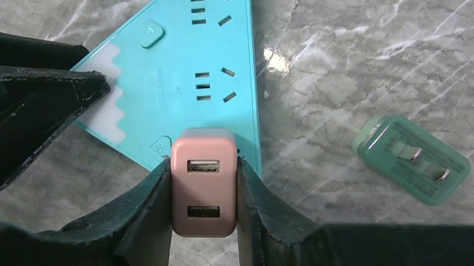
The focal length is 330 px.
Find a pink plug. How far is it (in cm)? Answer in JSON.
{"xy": [204, 162], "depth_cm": 13.3}
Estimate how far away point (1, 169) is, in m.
0.153
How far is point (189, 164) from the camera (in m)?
0.134
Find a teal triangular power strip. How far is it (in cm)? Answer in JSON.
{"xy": [178, 63], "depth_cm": 17.9}
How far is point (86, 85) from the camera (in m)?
0.165
